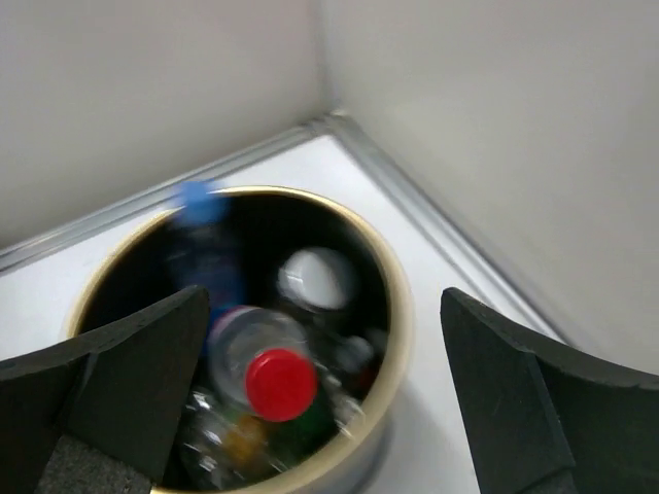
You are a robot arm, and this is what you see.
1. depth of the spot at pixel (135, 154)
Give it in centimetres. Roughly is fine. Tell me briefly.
Somewhere near 67 centimetres.
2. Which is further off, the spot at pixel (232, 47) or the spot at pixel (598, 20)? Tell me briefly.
It would be the spot at pixel (232, 47).
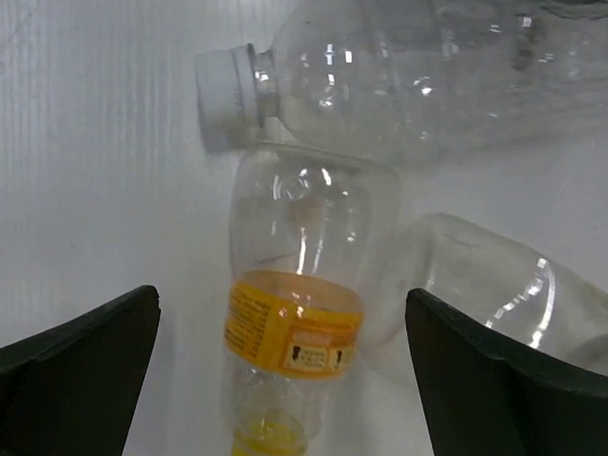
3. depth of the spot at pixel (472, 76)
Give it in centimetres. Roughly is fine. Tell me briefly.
Somewhere near 23 centimetres.
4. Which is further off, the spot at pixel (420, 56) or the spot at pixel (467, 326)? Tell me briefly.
It would be the spot at pixel (420, 56).
